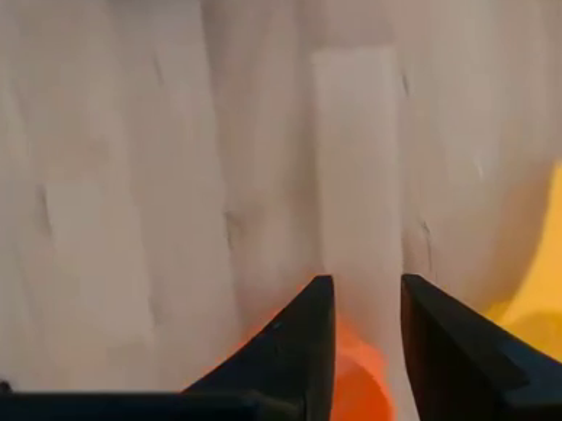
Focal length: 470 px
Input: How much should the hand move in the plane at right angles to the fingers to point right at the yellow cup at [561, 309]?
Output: 10.3 centimeters right and 6.7 centimeters down
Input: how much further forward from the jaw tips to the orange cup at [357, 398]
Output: 9.8 centimeters
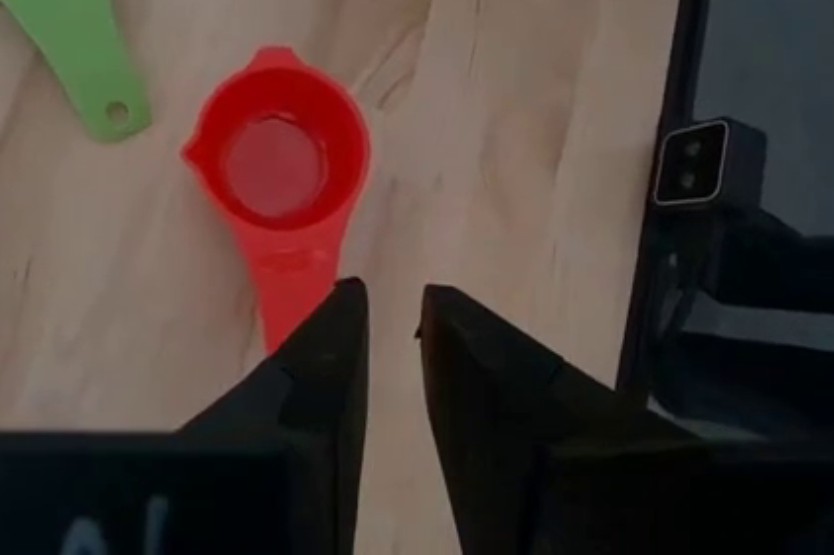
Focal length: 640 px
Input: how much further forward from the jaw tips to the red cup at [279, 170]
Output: 20.6 centimeters
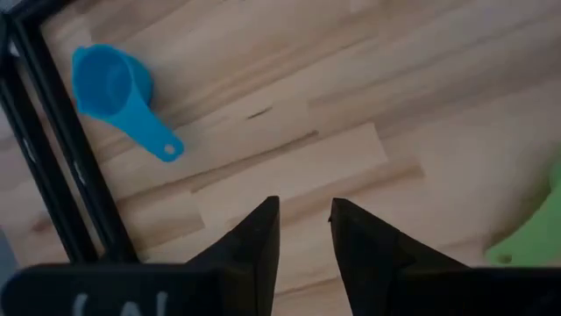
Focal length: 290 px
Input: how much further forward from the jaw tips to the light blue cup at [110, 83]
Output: 22.1 centimeters
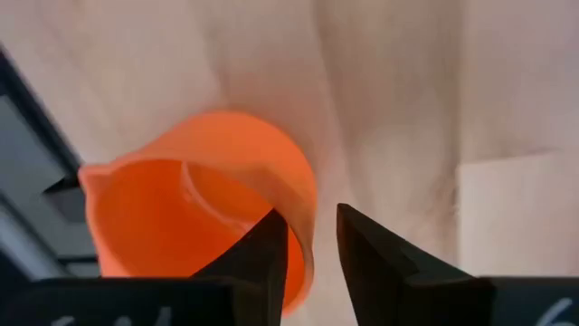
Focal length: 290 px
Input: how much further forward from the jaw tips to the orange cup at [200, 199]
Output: 4.2 centimeters
